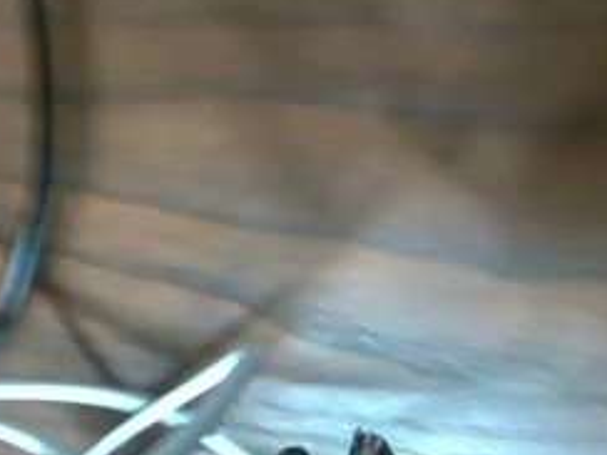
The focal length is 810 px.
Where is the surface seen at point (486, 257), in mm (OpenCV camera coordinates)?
(33, 5, 146)

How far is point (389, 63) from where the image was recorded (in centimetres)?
14.8

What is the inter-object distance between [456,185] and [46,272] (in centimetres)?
9.1

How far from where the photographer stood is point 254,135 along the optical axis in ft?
0.518

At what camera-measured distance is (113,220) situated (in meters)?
0.170

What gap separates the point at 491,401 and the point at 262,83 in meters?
0.074

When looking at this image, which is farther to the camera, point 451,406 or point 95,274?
point 95,274

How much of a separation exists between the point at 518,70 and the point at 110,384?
10.6 centimetres

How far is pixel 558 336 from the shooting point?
143 mm

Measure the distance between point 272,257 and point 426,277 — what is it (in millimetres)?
31

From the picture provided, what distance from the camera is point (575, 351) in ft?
0.468

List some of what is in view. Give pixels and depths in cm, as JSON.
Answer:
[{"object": "black curve", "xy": [41, 83], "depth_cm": 17.2}]

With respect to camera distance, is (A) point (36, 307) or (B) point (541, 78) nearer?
(B) point (541, 78)

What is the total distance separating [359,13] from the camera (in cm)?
14.9

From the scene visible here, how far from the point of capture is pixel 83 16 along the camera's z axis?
6.57 inches

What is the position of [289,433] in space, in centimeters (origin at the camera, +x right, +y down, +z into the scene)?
(-0.3, 4.2, 16.3)

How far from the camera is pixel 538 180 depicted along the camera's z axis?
0.464 ft
